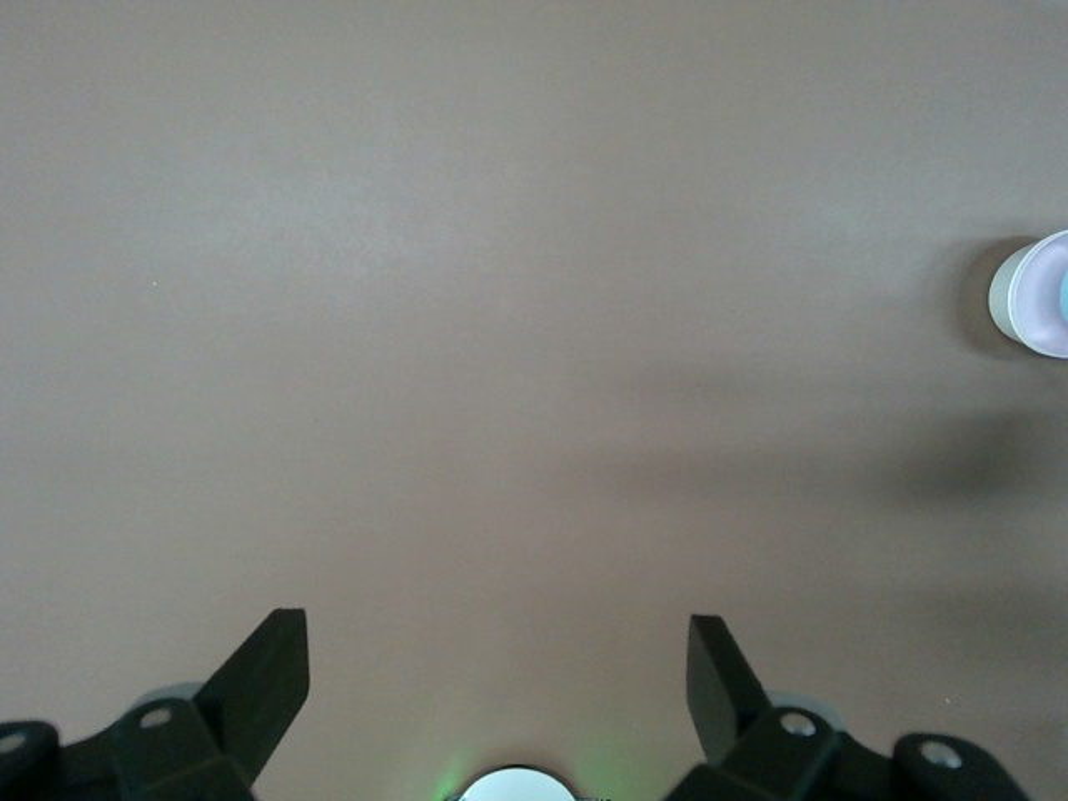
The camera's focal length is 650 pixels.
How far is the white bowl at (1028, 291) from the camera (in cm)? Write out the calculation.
Physical size ≈ 9.3 cm
Edges: (1027, 246), (1027, 347)
Size in pixels = 347 − 246 = 101 px
Depth = focal length × physical size ÷ size in pixels = 650 × 9.3 ÷ 101 = 59.9 cm
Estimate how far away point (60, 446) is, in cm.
66.6
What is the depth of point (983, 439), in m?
0.664
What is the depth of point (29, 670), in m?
0.708
